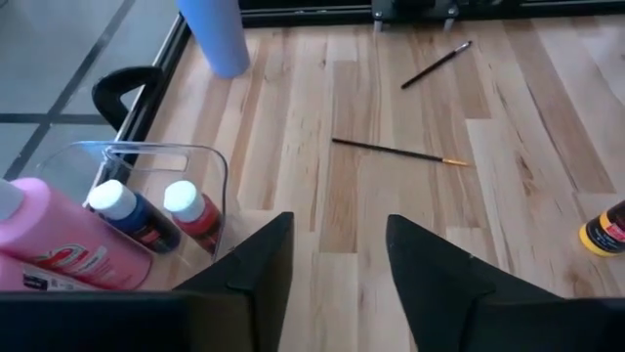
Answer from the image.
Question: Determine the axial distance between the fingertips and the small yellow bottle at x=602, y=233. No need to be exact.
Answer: 15 cm.

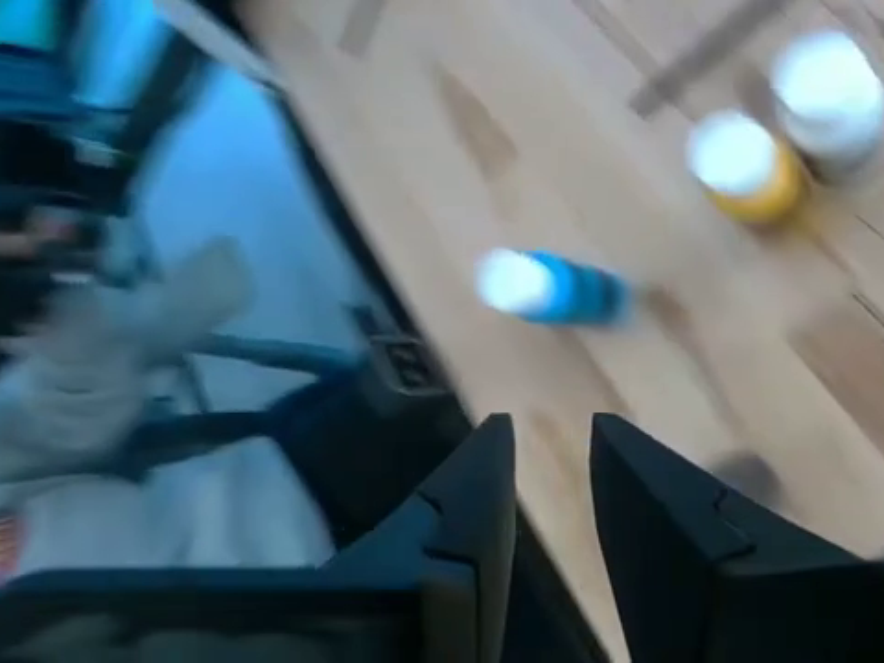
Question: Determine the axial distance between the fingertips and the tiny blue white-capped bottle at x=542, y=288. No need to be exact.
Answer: 16 cm.

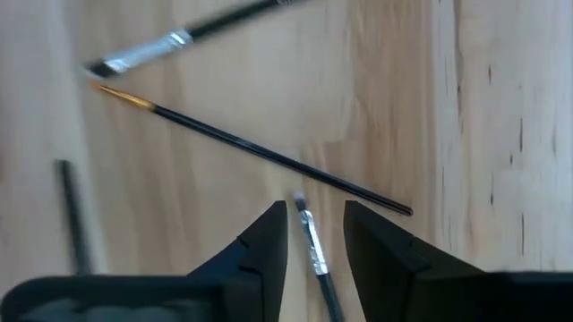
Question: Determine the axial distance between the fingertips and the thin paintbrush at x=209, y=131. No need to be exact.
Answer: 3 cm.

